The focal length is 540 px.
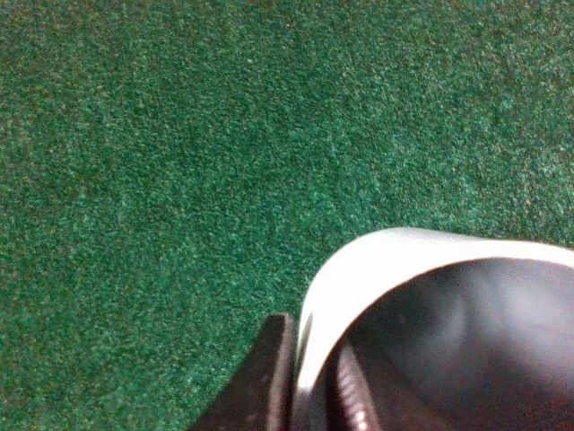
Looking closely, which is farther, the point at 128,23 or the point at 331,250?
the point at 128,23

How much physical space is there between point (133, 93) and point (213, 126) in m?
0.04

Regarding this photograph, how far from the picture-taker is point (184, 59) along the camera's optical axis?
222 millimetres

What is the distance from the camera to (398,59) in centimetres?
20.7

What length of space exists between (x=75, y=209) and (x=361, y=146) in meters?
0.12

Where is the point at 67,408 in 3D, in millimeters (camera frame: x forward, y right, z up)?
(220, -85, -82)

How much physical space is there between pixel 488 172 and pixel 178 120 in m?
0.12

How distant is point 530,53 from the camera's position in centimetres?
19.9

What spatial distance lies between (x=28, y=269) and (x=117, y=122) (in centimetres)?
7.1

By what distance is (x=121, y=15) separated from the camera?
22.8 centimetres

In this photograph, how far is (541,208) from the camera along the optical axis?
7.64 inches

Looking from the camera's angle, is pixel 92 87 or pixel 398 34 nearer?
pixel 398 34

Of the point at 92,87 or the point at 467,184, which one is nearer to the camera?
the point at 467,184

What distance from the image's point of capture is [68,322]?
0.729 ft

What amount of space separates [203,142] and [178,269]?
52mm

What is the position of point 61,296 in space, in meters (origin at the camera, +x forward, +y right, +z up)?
(0.223, -0.088, -0.038)

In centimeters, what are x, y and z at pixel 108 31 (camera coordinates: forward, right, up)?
(22.9, -7.1, 7.1)

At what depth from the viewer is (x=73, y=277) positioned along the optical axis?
0.22 meters

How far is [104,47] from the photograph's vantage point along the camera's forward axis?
22.8 centimetres

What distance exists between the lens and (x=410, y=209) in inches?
7.97

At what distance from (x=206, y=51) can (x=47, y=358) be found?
5.50 inches
